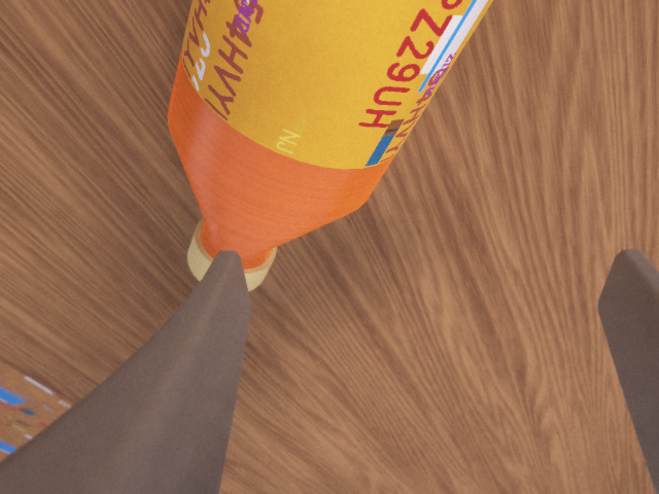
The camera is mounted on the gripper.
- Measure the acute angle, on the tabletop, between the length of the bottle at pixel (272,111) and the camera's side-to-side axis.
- 68 deg
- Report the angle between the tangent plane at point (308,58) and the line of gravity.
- 80 deg
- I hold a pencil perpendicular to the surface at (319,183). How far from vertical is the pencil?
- 19 deg
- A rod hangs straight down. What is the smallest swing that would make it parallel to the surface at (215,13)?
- 40 deg
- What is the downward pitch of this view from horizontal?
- 42 deg
